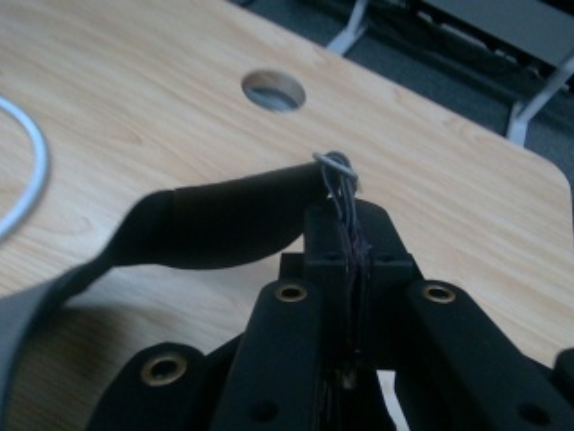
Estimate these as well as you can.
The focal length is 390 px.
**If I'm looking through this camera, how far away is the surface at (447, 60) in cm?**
164.4 cm

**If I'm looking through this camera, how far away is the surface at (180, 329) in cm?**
18.2 cm

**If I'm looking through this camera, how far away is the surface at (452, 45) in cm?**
170.1 cm

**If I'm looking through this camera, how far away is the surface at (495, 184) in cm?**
29.5 cm

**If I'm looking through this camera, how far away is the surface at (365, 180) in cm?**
26.5 cm

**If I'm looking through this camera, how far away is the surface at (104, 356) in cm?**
16.8 cm

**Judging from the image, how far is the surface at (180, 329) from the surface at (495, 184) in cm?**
25.2 cm

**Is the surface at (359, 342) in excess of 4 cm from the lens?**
yes

